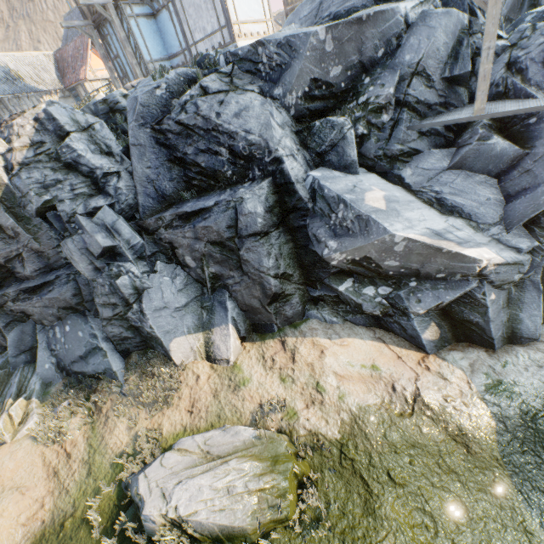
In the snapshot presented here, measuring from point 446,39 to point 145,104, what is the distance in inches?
359

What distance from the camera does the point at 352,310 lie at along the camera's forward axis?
927 cm

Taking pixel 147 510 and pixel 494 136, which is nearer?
pixel 147 510

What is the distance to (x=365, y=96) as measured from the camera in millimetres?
8344

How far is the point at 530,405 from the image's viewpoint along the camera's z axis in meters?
6.76

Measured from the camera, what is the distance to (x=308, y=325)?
9.01 m

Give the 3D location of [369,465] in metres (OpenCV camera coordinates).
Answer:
(2.22, 4.41, 6.21)

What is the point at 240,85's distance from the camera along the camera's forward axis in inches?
316

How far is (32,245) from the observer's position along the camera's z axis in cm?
862

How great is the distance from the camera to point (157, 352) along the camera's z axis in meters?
8.80

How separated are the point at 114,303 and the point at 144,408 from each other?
11.0 feet

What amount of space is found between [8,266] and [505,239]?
611 inches

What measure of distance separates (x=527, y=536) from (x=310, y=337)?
19.2ft

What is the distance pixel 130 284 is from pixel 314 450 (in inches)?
278

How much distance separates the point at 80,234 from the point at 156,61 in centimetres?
1147

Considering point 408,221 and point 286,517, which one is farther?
point 408,221

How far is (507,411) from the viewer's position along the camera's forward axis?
6789mm

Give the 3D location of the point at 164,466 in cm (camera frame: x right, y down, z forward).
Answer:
(-260, 470, 658)

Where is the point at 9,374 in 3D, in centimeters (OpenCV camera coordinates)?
(-935, 365, 970)

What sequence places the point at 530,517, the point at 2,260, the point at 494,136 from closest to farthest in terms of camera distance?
the point at 530,517 → the point at 494,136 → the point at 2,260

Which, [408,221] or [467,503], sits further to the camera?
[408,221]

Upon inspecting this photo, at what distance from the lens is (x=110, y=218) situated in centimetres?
847

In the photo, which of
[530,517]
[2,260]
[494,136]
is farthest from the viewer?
[2,260]
